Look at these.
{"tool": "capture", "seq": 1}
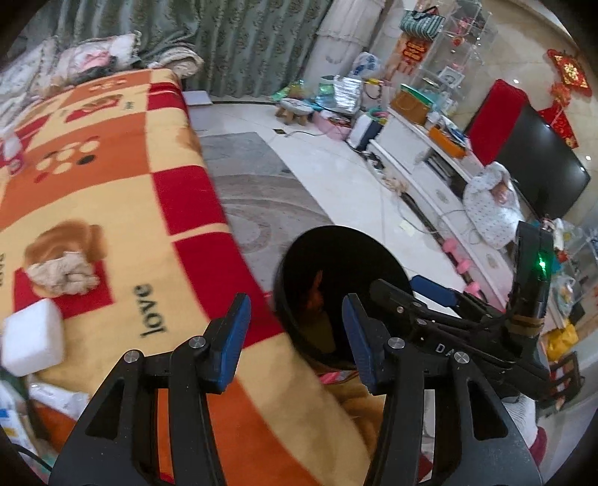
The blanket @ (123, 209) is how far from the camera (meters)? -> 0.22 metres
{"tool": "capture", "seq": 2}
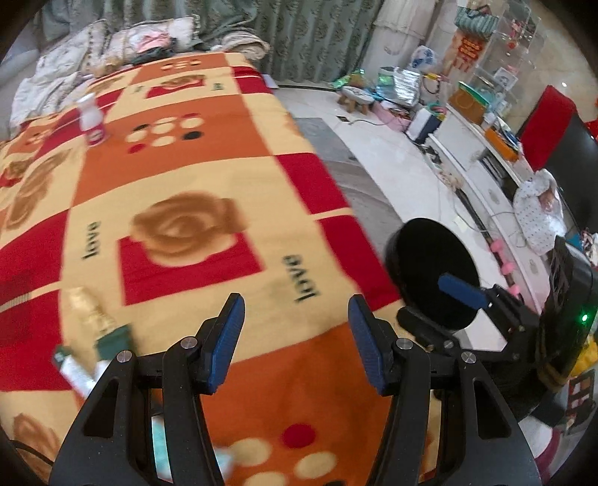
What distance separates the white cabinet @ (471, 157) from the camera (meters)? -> 1.17 metres
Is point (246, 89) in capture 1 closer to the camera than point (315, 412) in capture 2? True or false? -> false
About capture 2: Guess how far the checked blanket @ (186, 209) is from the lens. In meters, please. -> 0.26 metres
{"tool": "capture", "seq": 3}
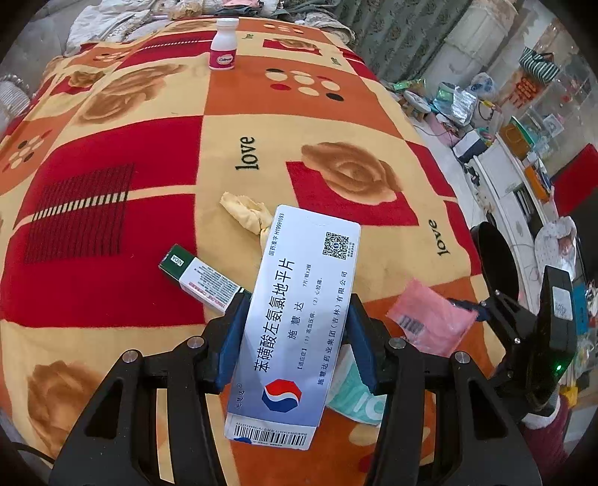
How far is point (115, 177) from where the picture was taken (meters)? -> 0.19 metres
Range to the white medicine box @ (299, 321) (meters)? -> 0.10 metres
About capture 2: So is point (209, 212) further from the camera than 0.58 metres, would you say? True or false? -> false
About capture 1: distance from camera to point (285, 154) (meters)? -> 1.34 metres
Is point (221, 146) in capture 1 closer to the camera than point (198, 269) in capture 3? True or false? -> false
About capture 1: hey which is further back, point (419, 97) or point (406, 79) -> point (406, 79)
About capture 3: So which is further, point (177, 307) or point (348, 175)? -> point (348, 175)
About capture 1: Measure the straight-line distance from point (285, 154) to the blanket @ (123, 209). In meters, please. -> 1.23 metres
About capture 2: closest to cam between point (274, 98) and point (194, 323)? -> point (194, 323)
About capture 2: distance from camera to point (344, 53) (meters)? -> 1.63 metres
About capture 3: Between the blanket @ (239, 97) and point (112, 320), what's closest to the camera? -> point (112, 320)
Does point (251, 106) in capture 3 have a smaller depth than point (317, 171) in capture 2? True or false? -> true
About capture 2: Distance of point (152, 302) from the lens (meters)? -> 0.19 metres
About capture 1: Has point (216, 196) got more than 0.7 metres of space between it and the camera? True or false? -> false
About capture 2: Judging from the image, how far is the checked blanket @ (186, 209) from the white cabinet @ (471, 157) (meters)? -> 1.72 metres
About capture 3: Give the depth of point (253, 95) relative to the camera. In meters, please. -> 0.30 metres
